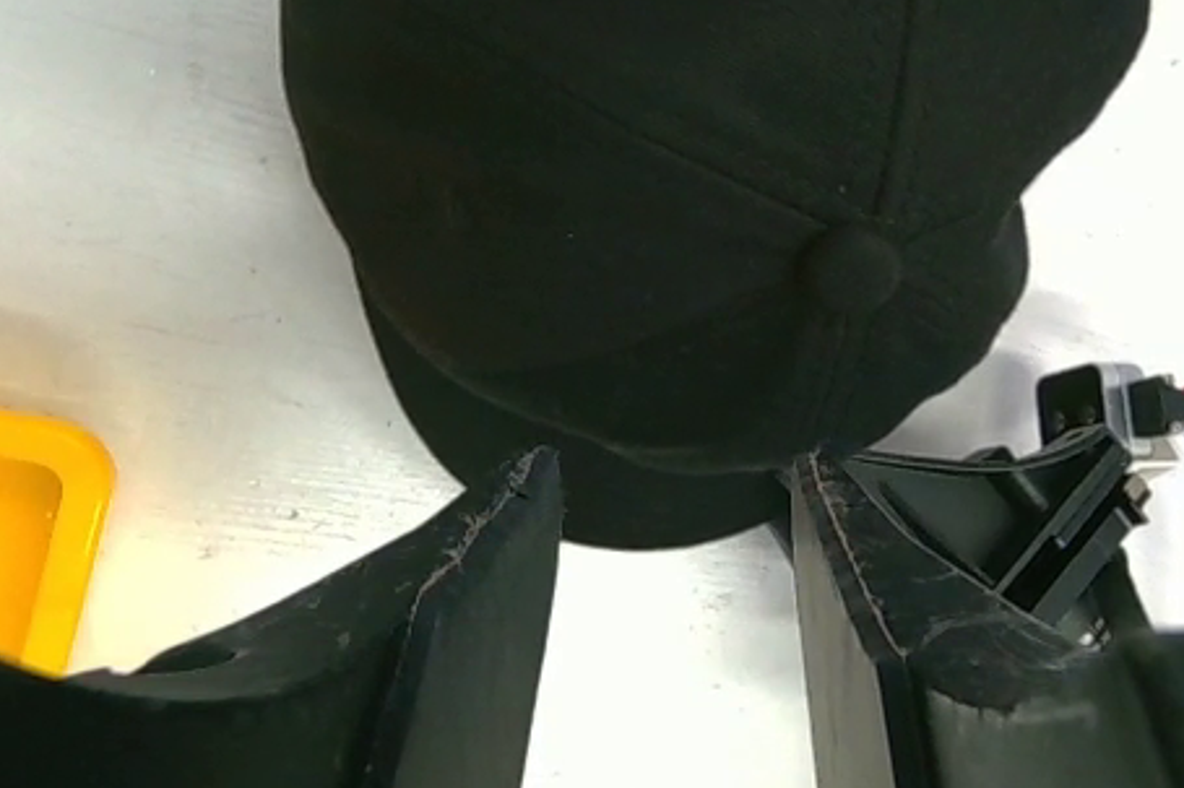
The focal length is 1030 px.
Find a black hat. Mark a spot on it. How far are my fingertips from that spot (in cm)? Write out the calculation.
Where the fingertips would meet: at (672, 478), depth ≈ 14.9 cm
Black hat: at (696, 42), depth ≈ 16.1 cm
Forward = object depth - fingertip depth = 16.1 - 14.9 = 1.2 cm
Right of the fingertips ≈ 0.3 cm
Down from the fingertips ≈ -6.7 cm
Distance = sqrt(forward^2 + right^2 + down^2) = sqrt(1.2^2 + 0.3^2 + (-6.7)^2) = 6.8 cm
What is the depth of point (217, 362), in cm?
35.1
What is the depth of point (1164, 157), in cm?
48.7
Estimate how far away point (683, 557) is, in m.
0.423
